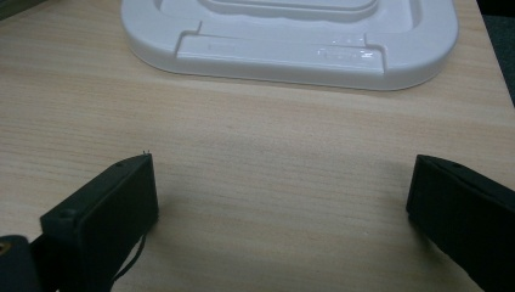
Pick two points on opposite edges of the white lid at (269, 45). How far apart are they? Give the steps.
Physical span ≈ 15.0 cm
Edge pixels: (131, 45), (453, 45)
Span in the image = 453 - 131 = 322 px
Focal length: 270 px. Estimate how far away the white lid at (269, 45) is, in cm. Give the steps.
Distance from the camera = focal length * physical span / span in the image = 270 * 15.0 / 322 = 12.6 cm
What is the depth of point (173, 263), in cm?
9.0
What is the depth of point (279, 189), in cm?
10.2
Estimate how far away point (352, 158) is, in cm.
10.8
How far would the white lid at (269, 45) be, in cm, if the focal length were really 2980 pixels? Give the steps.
Distance from the camera = focal length * physical span / span in the image = 2980 * 15.0 / 322 = 138.8 cm
